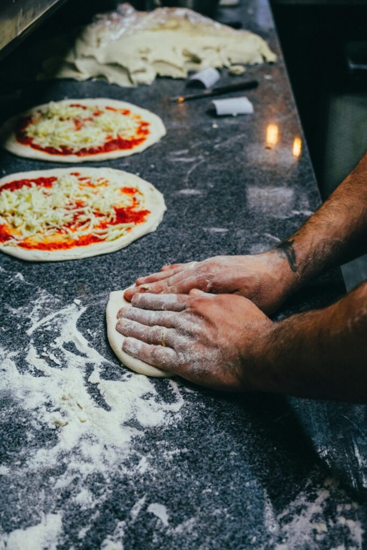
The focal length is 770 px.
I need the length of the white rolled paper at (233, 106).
0.09 metres
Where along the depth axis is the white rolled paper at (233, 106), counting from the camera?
1.62 metres
